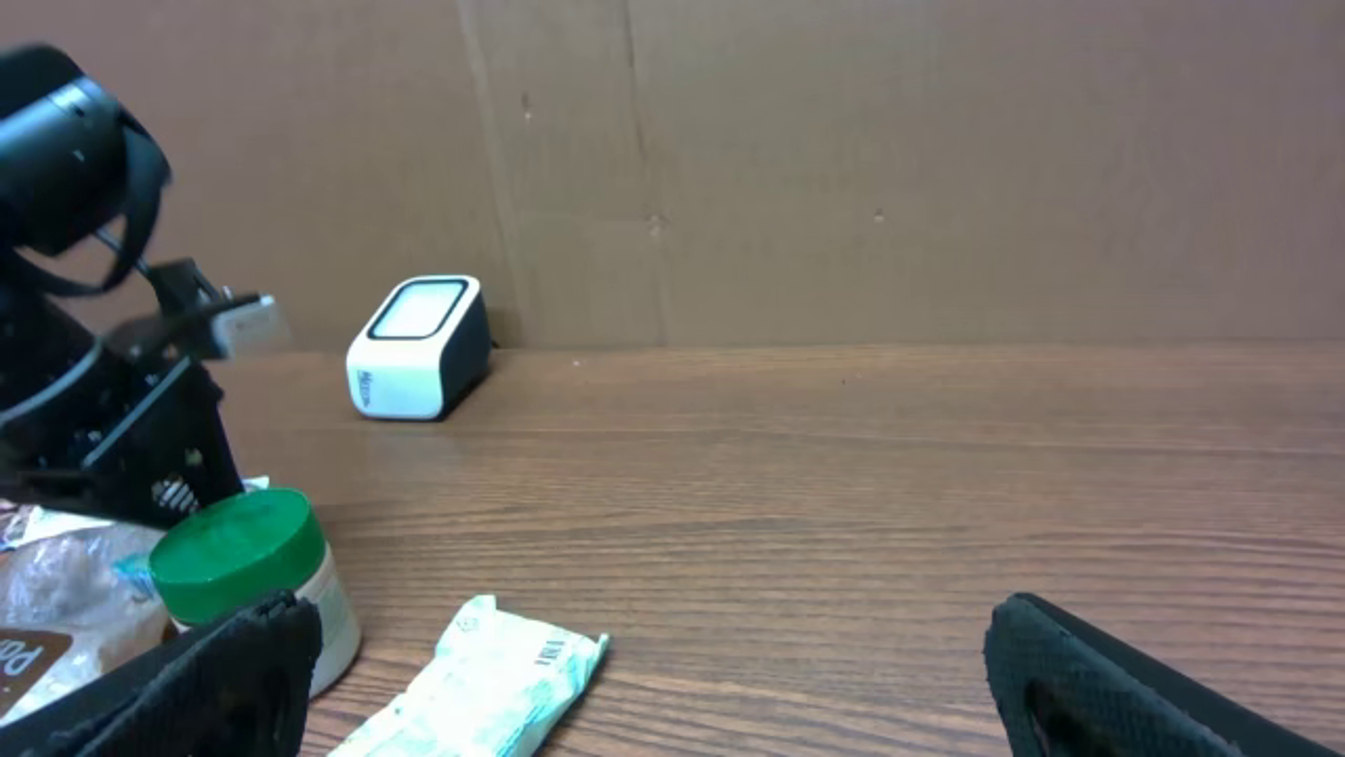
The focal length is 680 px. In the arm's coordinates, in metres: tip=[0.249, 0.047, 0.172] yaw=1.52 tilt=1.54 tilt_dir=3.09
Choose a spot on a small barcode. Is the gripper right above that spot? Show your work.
Small barcode: pixel (553, 644)
Spot straight below the gripper: below the image
Error right in the image ≈ -0.070 m
Error up in the image ≈ 0.153 m
Image right, in the arm's axes = (cos(yaw), sin(yaw)) = (cos(1.52), sin(1.52)) = (0.051, 0.999)
Image up, in the arm's axes = (-sin(yaw), cos(yaw)) = (-0.999, 0.051)
Move = error right × image right + error up × image up = -0.070 × (0.051, 0.999) + 0.153 × (-0.999, 0.051) = (-0.156, -0.062) m
New position = tip + move = (0.249, 0.047) + (-0.156, -0.062) = (0.093, -0.015) m
Length of the move = √((-0.156)² + (-0.062)²) = 0.168 m
Lined up (within 0.02 m)? 0.168 ≥ 0.02, so no
